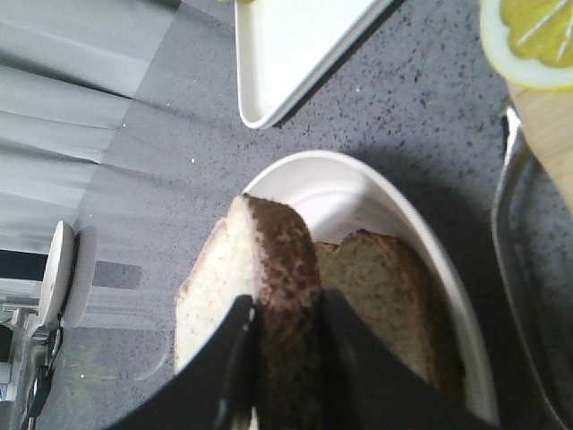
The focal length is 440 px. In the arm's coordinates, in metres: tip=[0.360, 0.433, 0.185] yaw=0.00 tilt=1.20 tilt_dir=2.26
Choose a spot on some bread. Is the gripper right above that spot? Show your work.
Bread: at (382, 278)
Spot straight below the gripper: (412, 337)
Gap right in the picture ≈ -0.008 m
Gap up in the picture ≈ 0.020 m
Picture right, in the arm's axes = (cos(yaw), sin(yaw)) = (cos(0.00), sin(0.00)) = (1.000, 0.000)
Picture up, in the arm's axes = (-sin(yaw), cos(yaw)) = (0.000, 1.000)
Move = gap right * picture right + gap up * picture up = -0.008 * (1.000, 0.000) + 0.020 * (0.000, 1.000) = (-0.008, 0.020) m
New position = tip + move = (0.360, 0.433) + (-0.008, 0.020) = (0.352, 0.453) m
Distance to move = sqrt((-0.008)^2 + 0.020^2) = 0.022 m
Lined up (within 0.02 m)? 0.022 >= 0.02, so no
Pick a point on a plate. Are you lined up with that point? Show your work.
Plate: at (341, 196)
Spot straight below the gripper: (412, 337)
Gap right in the picture ≈ -0.035 m
Gap up in the picture ≈ 0.064 m
Picture right, in the arm's axes = (cos(yaw), sin(yaw)) = (cos(0.00), sin(0.00)) = (1.000, 0.000)
Picture up, in the arm's axes = (-sin(yaw), cos(yaw)) = (0.000, 1.000)
Move = gap right * picture right + gap up * picture up = -0.035 * (1.000, 0.000) + 0.064 * (0.000, 1.000) = (-0.035, 0.064) m
New position = tip + move = (0.360, 0.433) + (-0.035, 0.064) = (0.325, 0.497) m
Distance to move = sqrt((-0.035)^2 + 0.064^2) = 0.073 m
Lined up (within 0.02 m)? 0.073 >= 0.02, so no
